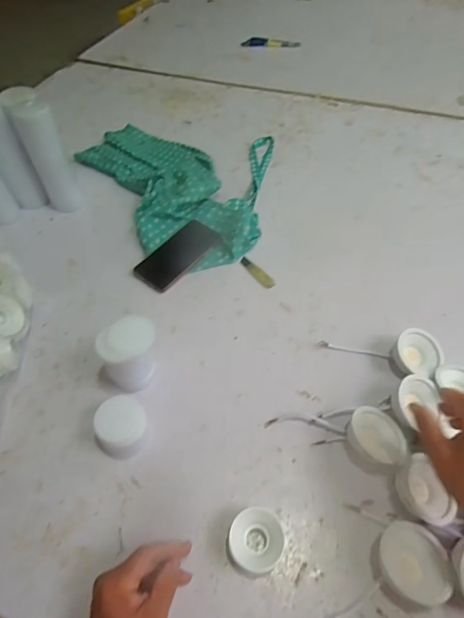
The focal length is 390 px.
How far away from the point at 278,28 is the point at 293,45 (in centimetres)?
12.9

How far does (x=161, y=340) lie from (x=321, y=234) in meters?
0.368

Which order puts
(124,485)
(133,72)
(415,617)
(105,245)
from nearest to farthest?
(415,617) < (124,485) < (105,245) < (133,72)

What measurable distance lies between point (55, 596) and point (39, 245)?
52.9 centimetres

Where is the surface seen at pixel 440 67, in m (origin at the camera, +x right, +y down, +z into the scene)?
(0.608, -0.705, 1.130)

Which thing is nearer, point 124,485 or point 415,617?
point 415,617

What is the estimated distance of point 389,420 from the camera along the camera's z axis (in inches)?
19.24

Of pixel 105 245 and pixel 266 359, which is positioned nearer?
pixel 266 359

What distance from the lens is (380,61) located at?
1210 millimetres

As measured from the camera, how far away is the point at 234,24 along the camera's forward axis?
134.6cm

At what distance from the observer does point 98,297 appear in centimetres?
63.4

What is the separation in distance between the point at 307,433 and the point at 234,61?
118.0cm

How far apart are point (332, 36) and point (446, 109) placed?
52.3cm

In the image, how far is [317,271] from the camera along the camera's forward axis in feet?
2.235

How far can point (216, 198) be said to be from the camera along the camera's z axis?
2.661 ft

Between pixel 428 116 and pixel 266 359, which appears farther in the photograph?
pixel 428 116

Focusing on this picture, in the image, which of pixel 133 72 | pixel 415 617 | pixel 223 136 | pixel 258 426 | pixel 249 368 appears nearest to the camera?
pixel 415 617

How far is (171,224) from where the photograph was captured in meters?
0.730

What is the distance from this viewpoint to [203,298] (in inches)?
25.28

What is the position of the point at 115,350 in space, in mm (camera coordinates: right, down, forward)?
(-146, 52, 486)

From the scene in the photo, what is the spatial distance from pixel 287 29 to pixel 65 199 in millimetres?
1094

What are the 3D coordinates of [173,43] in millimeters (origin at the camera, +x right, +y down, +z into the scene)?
(-188, -851, 1244)

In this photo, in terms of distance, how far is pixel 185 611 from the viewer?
38.8 cm
